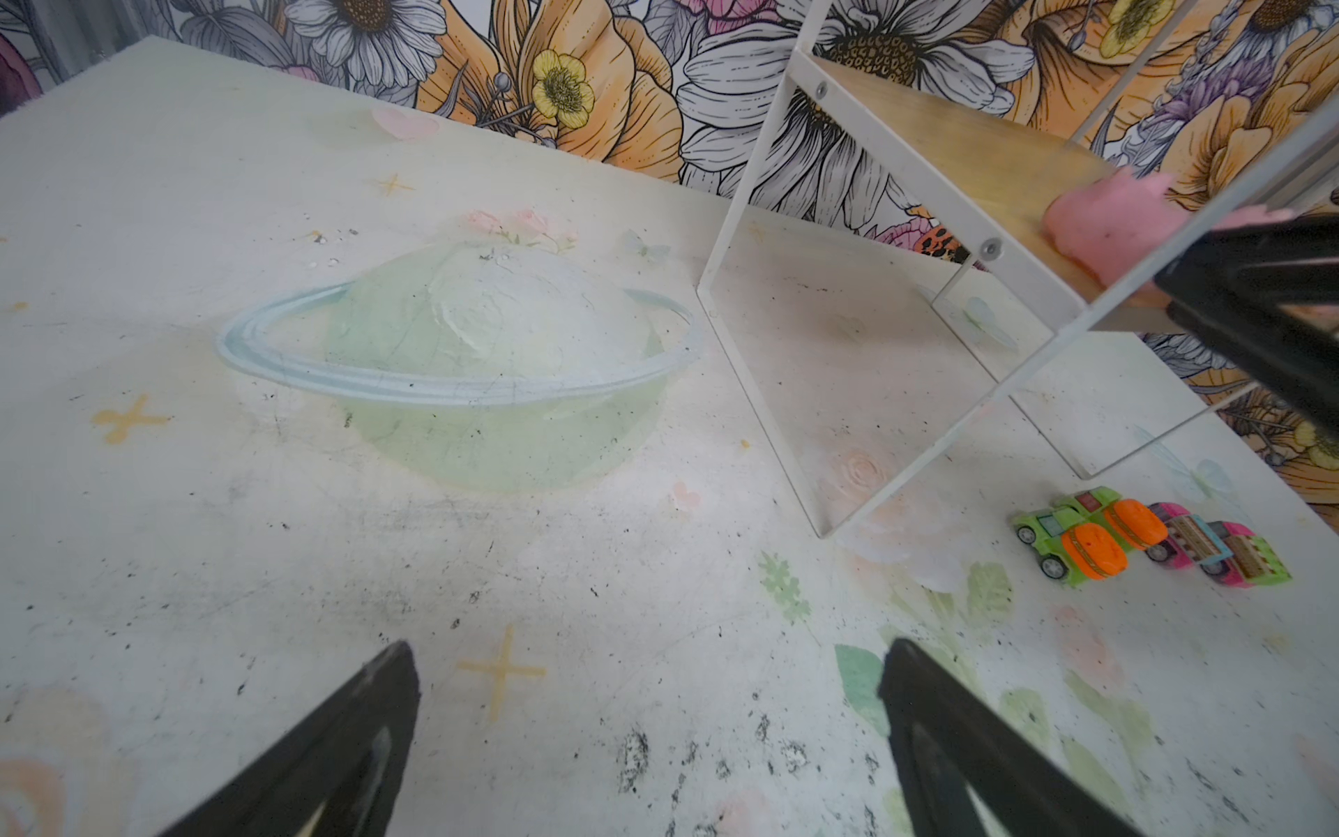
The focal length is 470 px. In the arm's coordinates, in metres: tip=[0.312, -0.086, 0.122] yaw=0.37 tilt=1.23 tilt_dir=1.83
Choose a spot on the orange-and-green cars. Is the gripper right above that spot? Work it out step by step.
Orange-and-green cars: pixel (1086, 551)
Going straight down, the gripper lands at: (561, 763)
Error right in the picture ≈ 0.303 m
Error up in the picture ≈ 0.103 m
Picture right, in the arm's axes = (cos(yaw), sin(yaw)) = (cos(0.37), sin(0.37)) = (0.932, 0.362)
Picture up, in the arm's axes = (-sin(yaw), cos(yaw)) = (-0.362, 0.932)
Move = error right · picture right + error up · picture up = 0.303 · (0.932, 0.362) + 0.103 · (-0.362, 0.932) = (0.245, 0.206) m
Goal = tip + move = (0.312, -0.086) + (0.245, 0.206) = (0.557, 0.120) m
Distance to move = √(0.245² + 0.206²) = 0.320 m
Lined up (within 0.02 m)? 0.320 ≥ 0.02, so no
